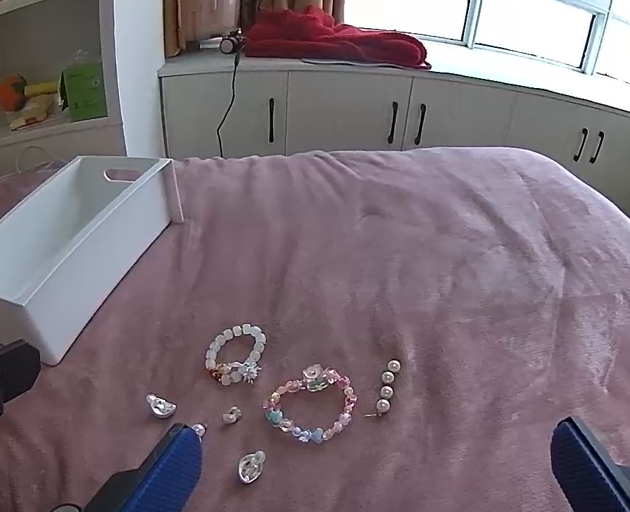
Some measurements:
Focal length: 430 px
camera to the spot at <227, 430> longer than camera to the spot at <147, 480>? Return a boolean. True
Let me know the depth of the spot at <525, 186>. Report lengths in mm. 654
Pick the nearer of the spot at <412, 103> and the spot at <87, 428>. spot at <87, 428>
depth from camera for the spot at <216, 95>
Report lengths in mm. 1123
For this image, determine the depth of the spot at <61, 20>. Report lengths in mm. 757
